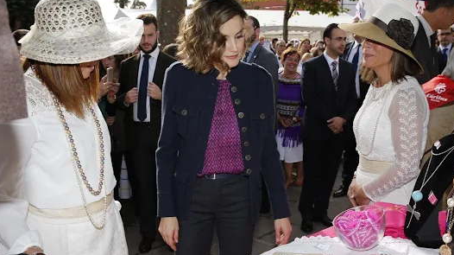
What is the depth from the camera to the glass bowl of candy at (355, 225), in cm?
190.6
